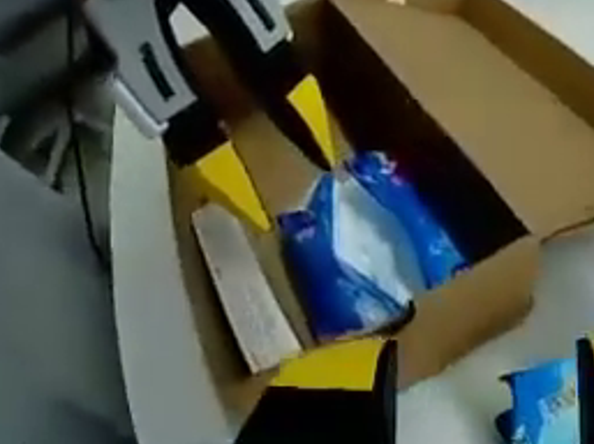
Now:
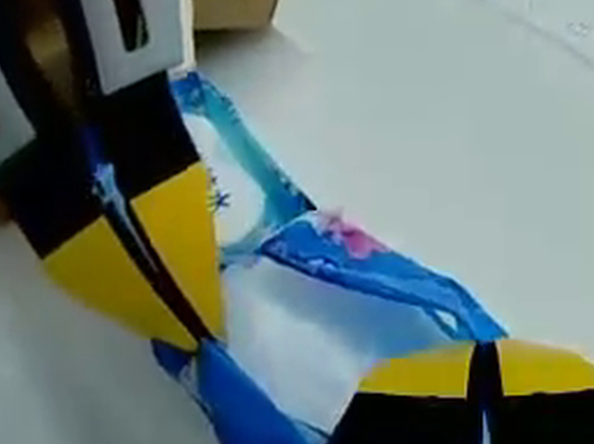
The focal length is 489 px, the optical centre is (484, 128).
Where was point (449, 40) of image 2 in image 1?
out of view
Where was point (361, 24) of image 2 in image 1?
out of view
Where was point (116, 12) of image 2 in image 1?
moved
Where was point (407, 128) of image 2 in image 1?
out of view
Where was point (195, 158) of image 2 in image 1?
moved
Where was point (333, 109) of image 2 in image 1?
out of view
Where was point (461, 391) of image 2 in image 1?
on the gripper
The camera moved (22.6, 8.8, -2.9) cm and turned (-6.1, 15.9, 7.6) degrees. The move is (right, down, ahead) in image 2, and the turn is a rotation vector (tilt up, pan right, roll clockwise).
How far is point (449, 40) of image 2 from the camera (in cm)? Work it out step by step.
Match in image 1: out of view, so can't triangulate
Estimated depth ~ 39.8 cm
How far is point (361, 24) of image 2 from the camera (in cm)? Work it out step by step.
Match in image 1: out of view, so can't triangulate
Estimated depth ~ 40.5 cm
